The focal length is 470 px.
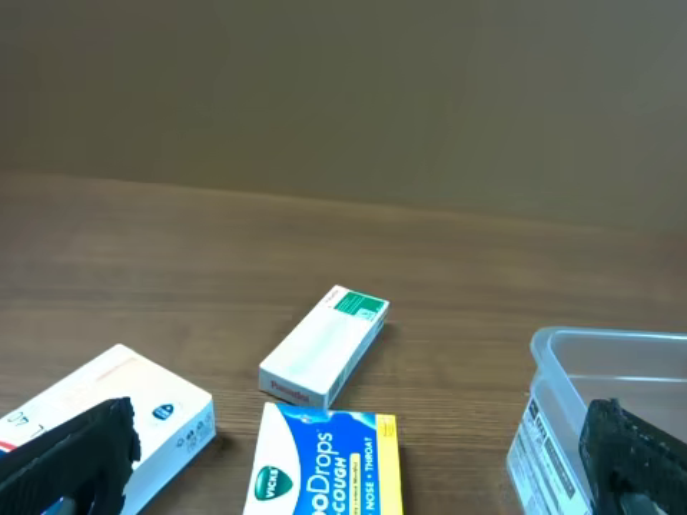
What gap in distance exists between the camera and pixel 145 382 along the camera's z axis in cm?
26.7

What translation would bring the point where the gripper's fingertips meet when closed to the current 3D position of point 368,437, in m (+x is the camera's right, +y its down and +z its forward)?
(0.011, 0.067, 0.165)

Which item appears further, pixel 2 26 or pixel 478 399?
pixel 2 26

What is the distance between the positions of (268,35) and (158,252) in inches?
10.45

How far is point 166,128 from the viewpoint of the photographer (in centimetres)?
56.6

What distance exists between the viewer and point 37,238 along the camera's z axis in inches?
18.14

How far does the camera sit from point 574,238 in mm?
608

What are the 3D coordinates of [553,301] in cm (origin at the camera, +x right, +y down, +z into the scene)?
(21.5, 4.5, 46.6)

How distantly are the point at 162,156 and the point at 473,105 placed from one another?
15.24 inches

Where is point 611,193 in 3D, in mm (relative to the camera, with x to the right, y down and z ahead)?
(369, -88, 621)

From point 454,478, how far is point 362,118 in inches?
16.55

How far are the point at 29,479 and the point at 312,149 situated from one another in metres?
0.542

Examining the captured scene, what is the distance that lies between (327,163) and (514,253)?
0.841ft

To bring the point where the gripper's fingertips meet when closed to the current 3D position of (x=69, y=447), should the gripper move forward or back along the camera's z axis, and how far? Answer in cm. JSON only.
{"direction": "back", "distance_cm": 1.9}

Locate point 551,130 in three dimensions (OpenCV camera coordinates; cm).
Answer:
(26.3, -16.0, 57.5)

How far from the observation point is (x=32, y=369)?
1.040 feet

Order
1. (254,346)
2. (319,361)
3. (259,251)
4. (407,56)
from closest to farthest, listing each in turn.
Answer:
(319,361), (254,346), (259,251), (407,56)

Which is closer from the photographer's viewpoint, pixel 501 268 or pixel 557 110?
pixel 501 268

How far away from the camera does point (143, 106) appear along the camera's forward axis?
0.552 m

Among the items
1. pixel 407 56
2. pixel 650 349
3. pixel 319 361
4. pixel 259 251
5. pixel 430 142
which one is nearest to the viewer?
pixel 650 349

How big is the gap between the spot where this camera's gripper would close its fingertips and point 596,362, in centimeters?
20.8

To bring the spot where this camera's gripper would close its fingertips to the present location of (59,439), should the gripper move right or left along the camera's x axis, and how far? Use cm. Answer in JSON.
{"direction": "left", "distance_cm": 4.8}

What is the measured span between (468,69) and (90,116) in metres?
0.448

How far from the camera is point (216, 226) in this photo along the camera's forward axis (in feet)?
1.713

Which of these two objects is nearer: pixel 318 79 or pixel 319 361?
pixel 319 361

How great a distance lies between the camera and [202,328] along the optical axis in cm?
37.1

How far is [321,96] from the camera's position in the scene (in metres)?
0.550
